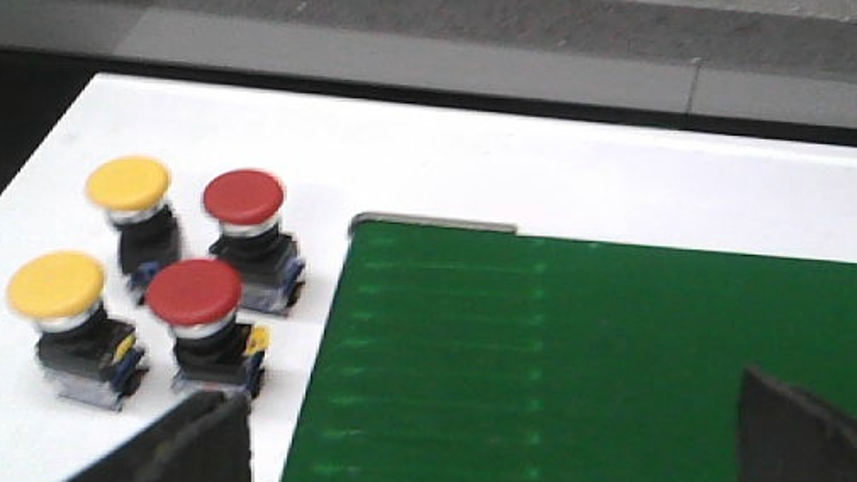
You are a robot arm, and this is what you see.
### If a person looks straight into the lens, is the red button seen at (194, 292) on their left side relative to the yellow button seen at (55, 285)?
yes

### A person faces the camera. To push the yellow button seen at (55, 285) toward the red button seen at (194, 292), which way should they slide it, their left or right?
left

